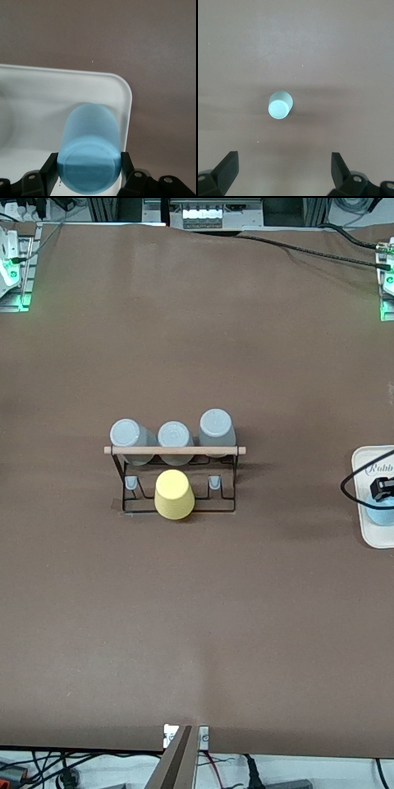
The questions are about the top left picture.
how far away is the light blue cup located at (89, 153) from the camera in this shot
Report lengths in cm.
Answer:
That's 12.4 cm.
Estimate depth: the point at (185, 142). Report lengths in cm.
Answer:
I'd say 24.0 cm.
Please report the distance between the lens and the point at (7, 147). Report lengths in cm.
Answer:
Its depth is about 22.9 cm.
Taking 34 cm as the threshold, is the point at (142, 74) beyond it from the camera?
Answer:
no
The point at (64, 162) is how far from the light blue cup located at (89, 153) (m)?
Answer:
It comes to 0.021 m.
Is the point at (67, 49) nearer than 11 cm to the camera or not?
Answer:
no
